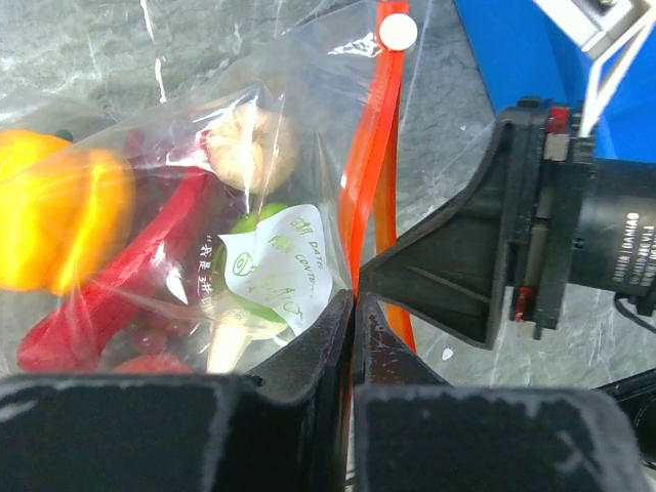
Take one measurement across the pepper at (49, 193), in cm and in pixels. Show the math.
Real size ≈ 7.6 cm
Edges: (37, 290), (57, 137)
Size in the image = √((57 - 37)² + (290 - 137)²) = 154 px
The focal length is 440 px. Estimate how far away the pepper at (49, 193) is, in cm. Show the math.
Depth = focal length · real size / size in the image = 440 · 7.6 / 154 = 21.7 cm
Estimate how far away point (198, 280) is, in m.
0.249
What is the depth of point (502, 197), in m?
0.172
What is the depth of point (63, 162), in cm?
21.5
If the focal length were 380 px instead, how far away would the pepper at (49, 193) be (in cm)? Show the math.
Depth = focal length · real size / size in the image = 380 · 7.6 / 154 = 18.8 cm
